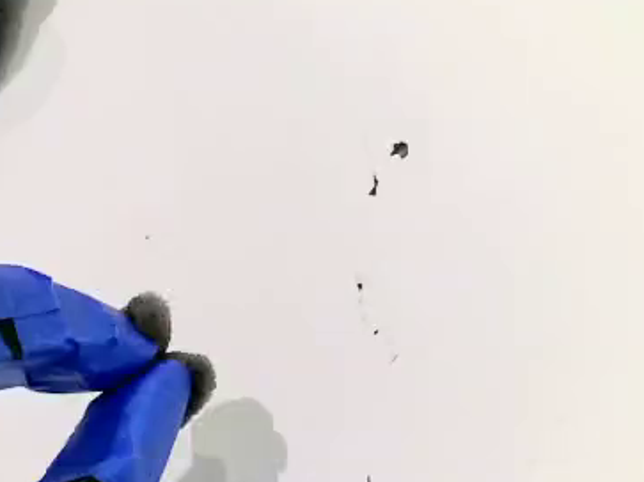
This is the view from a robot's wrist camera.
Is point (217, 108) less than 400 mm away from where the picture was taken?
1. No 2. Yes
2
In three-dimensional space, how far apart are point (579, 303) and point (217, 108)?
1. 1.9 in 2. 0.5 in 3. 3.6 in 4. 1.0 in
3
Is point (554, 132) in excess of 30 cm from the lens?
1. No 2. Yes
1
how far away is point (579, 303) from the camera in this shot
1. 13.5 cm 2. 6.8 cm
1
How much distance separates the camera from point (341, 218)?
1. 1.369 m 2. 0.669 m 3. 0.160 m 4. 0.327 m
3
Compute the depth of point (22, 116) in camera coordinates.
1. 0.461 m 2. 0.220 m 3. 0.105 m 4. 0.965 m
2
